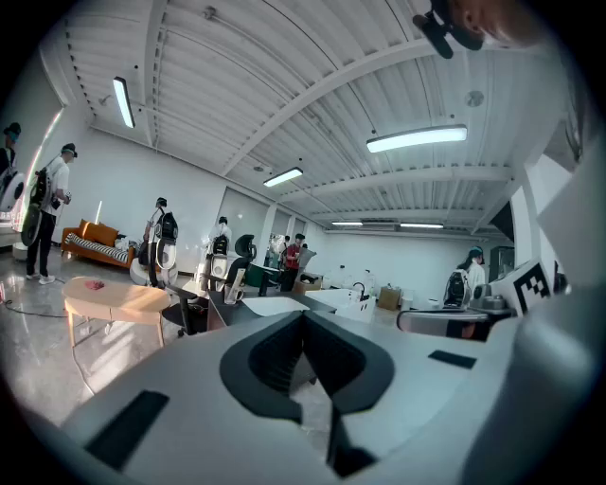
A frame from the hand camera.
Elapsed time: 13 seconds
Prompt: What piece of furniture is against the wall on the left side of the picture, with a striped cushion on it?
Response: Sofa

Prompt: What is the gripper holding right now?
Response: Nothing

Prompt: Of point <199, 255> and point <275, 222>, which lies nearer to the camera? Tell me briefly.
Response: Point <199, 255>, by the look of it.

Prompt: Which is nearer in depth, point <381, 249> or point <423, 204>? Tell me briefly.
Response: Point <423, 204> is in front.

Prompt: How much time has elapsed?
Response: 13 seconds

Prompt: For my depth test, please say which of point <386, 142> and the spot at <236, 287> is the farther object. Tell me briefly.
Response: Point <386, 142> is further.

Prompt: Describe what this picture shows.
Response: A fisheye view past a gripper's open jaws shows a bright, white-walled room where several people, many wearing backpacks and headgear, stand among tables and other furniture.

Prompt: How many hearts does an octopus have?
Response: Three

